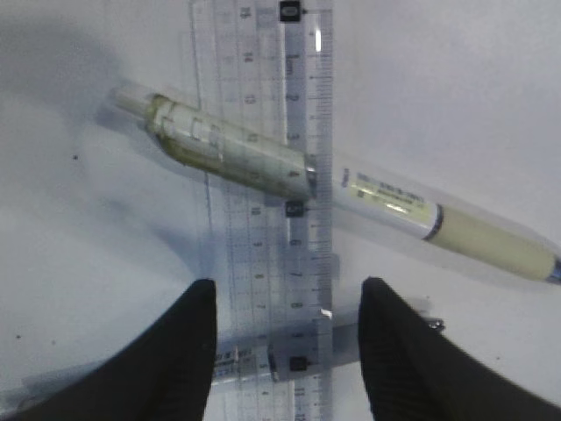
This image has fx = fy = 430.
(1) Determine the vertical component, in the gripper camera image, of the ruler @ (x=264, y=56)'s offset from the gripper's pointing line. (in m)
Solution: Looks like 0.066 metres up.
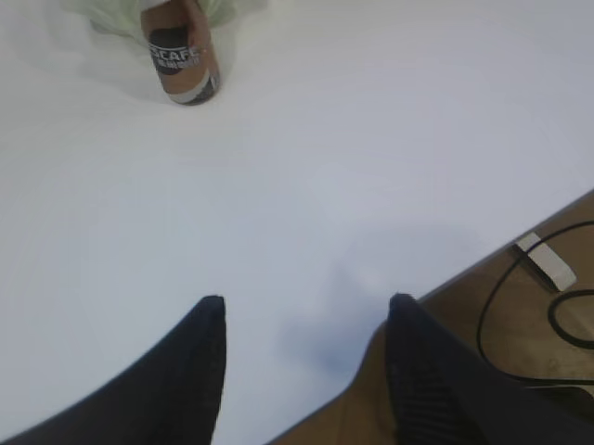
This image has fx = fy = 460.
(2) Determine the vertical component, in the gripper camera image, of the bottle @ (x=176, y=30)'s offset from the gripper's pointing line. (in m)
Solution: Looks like 0.073 metres up.
